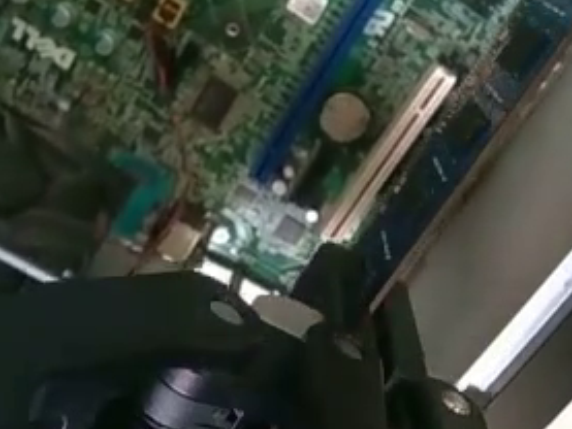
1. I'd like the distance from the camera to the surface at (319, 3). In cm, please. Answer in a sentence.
The camera is 33.4 cm from the surface at (319, 3).
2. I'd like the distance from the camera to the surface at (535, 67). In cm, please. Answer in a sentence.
The camera is 14.1 cm from the surface at (535, 67).
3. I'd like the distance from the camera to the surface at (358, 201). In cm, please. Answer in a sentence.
The camera is 34.7 cm from the surface at (358, 201).
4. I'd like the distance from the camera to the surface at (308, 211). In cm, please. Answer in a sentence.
The camera is 35.5 cm from the surface at (308, 211).
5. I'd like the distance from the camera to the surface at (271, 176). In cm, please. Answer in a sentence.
The camera is 35.7 cm from the surface at (271, 176).
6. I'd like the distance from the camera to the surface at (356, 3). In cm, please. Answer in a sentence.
The camera is 32.6 cm from the surface at (356, 3).
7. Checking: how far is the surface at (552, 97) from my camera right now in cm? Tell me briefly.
33.7 cm, roughly.
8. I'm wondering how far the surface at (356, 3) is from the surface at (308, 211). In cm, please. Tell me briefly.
Close to 8.7 cm.
